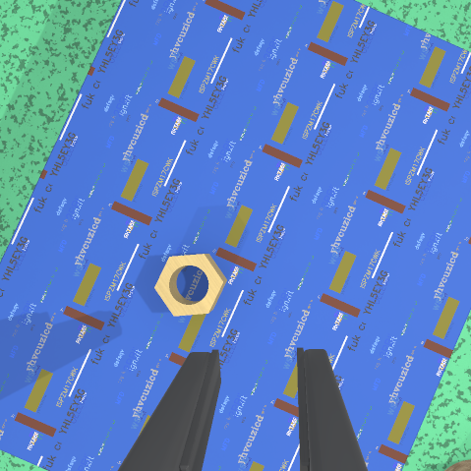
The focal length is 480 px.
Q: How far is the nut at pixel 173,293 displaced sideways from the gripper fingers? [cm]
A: Left 4.2 cm
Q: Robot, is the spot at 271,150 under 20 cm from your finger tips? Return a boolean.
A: True
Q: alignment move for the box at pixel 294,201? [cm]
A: Right 1.1 cm / up 2.1 cm
